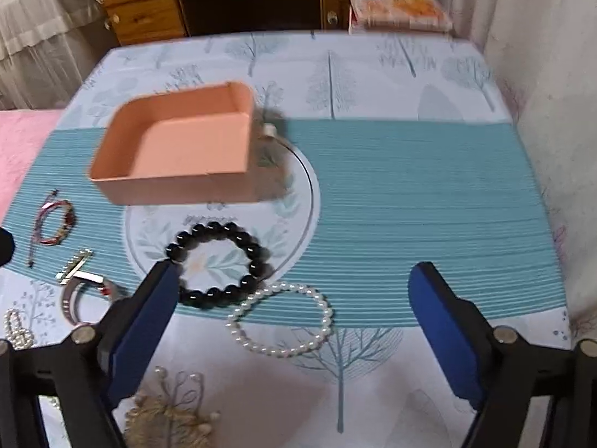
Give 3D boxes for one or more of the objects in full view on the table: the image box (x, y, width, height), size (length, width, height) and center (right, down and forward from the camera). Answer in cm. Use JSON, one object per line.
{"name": "pink plastic tray", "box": [89, 82, 170, 123], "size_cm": [18.4, 14.1, 4.6], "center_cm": [-13.3, -8.3, 33.5]}

